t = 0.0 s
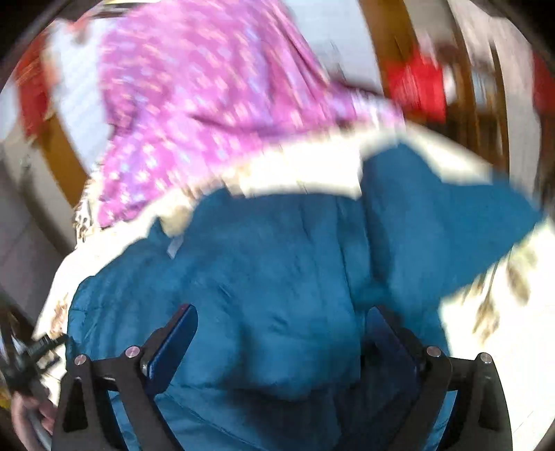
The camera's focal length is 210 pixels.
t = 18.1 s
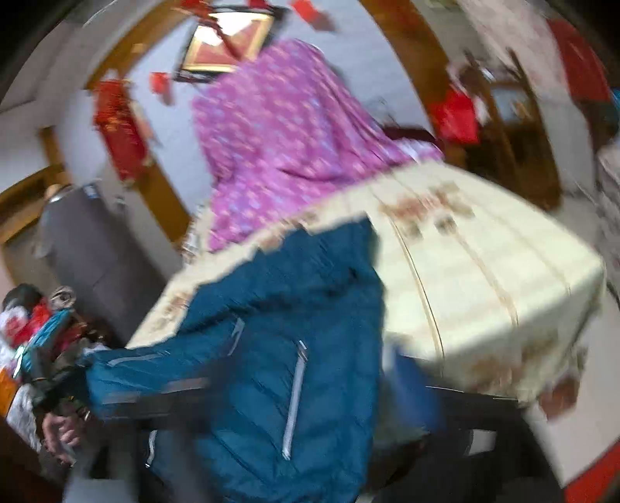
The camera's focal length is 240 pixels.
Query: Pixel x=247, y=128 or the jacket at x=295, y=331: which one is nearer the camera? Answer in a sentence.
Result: The jacket at x=295, y=331 is the nearer one.
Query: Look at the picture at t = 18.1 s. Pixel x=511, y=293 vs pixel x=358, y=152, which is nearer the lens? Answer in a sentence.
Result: Pixel x=511, y=293 is closer.
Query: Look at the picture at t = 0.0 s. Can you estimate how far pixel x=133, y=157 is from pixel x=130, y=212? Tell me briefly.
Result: 21.4 centimeters
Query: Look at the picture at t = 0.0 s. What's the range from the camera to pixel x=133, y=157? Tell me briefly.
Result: About 59.7 centimeters from the camera.
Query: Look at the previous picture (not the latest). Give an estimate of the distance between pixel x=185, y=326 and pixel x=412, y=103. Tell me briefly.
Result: Somewhere around 110.5 centimeters.
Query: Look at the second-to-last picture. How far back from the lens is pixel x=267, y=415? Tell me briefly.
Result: 12.2 centimeters.
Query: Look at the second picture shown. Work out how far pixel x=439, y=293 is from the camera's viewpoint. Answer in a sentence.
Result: Its depth is about 31.5 centimeters.
